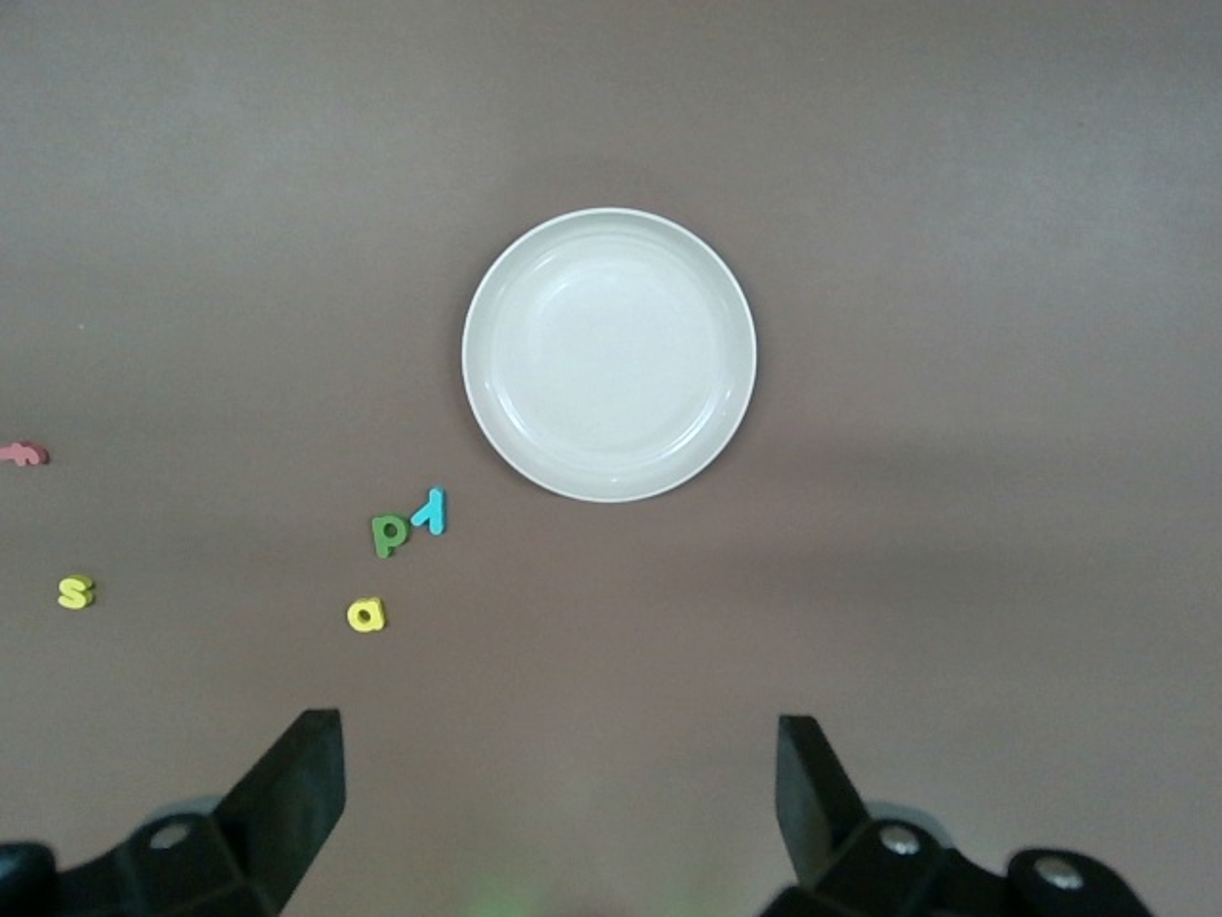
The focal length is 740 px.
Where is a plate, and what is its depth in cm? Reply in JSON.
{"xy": [608, 335], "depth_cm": 51.5}
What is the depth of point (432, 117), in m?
0.479
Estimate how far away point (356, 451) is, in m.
0.537
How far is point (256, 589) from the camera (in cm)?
56.3
